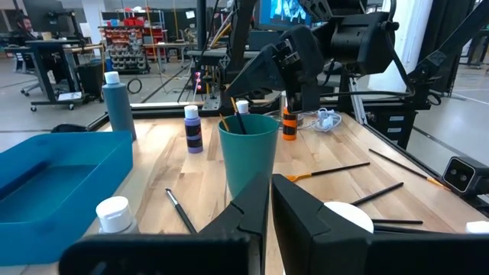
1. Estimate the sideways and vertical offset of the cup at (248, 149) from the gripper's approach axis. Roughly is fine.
left: 1 centimeter, then down: 6 centimeters
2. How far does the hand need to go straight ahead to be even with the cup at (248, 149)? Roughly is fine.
20 centimeters
